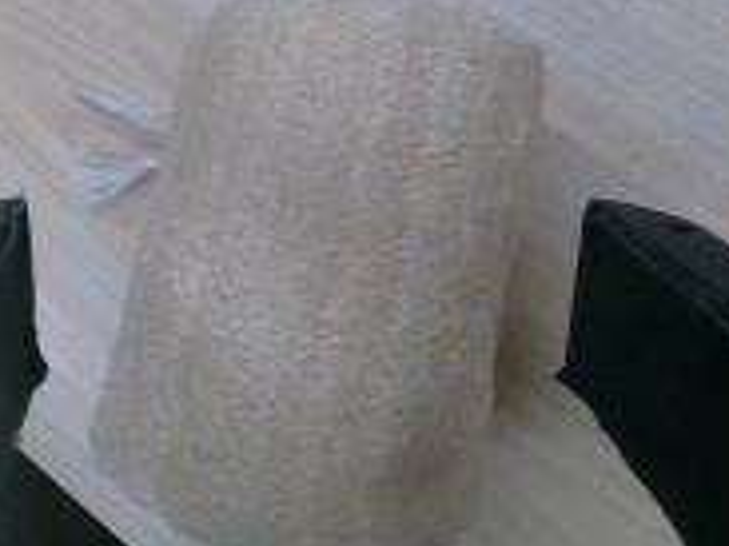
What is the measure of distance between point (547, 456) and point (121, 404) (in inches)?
3.46

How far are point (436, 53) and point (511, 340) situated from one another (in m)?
0.073

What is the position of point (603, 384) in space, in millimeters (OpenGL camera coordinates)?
(27, -12, -105)

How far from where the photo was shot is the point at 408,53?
12.0 cm

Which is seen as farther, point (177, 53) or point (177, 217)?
point (177, 53)

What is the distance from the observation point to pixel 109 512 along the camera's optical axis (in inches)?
7.77

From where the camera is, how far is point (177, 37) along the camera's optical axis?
0.597 feet

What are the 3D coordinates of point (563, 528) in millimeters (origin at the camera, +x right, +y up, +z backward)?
(37, -49, -179)

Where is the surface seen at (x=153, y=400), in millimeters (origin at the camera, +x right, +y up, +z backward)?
(-31, -18, -124)

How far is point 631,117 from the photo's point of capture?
16.9 cm

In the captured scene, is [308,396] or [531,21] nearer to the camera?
[308,396]

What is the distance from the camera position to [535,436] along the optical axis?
0.178 meters

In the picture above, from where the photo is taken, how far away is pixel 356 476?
12.2 cm

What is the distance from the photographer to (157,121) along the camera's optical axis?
0.185m

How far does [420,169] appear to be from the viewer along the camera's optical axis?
121 mm

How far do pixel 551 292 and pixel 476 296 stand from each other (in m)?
0.050

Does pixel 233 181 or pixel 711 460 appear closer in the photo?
pixel 711 460

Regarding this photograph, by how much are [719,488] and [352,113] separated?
63 millimetres

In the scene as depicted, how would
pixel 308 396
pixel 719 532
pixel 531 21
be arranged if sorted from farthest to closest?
1. pixel 531 21
2. pixel 308 396
3. pixel 719 532

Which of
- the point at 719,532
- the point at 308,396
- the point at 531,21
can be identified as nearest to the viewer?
the point at 719,532

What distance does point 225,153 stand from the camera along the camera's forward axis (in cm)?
12.2

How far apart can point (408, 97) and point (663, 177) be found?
6.9 centimetres
